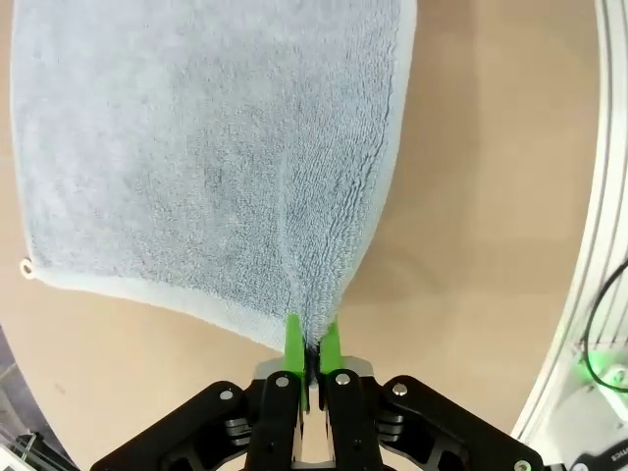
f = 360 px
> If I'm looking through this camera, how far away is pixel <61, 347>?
12.1 inches.
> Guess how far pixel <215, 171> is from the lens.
About 8.2 inches.
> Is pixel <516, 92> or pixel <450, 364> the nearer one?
Closer: pixel <516, 92>
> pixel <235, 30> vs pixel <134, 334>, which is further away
It would be pixel <134, 334>.
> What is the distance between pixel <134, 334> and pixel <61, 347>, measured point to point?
Close to 5.2 inches.
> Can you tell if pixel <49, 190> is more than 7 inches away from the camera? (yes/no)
yes
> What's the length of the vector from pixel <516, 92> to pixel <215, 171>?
approx 7.1 inches
